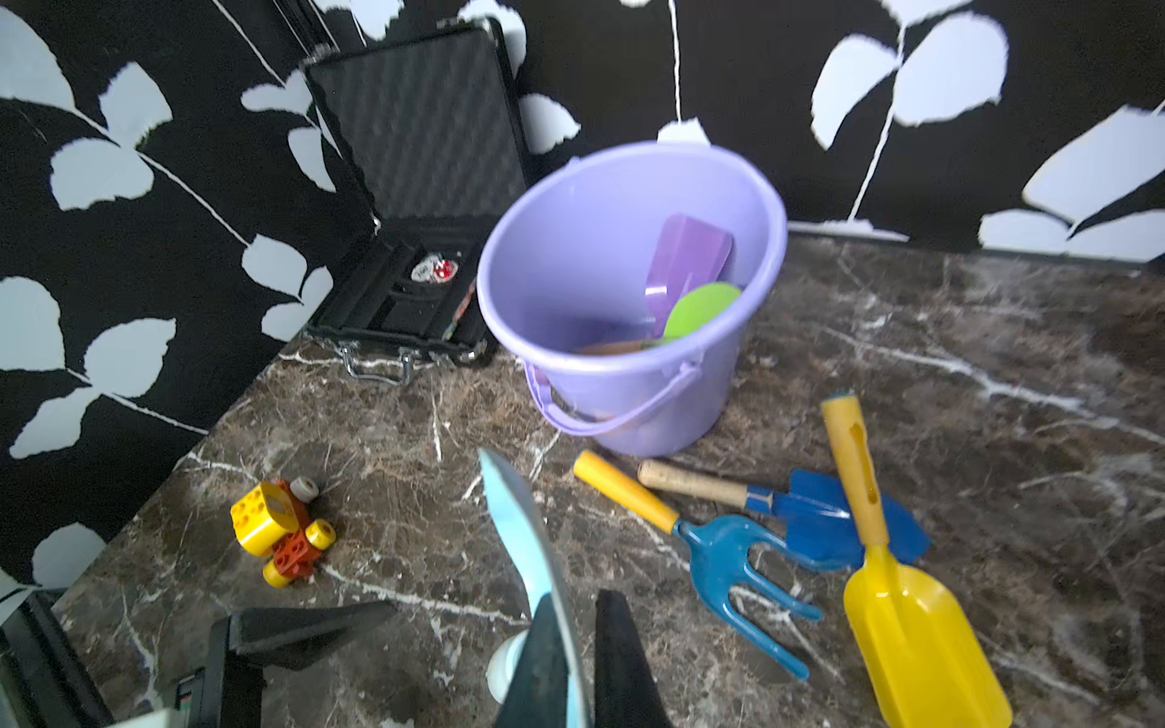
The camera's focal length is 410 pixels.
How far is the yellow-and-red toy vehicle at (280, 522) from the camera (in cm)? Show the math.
Real size ~ 9.8 cm
Opposite edges: (264, 481), (303, 578)
Size in pixels = sqrt((303 - 264)**2 + (578 - 481)**2) = 105 px
Distance = focal length * real size / size in pixels = 410 * 9.8 / 105 = 38.3 cm
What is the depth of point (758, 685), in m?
0.281
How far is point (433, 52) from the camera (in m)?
0.466
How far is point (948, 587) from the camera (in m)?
0.283
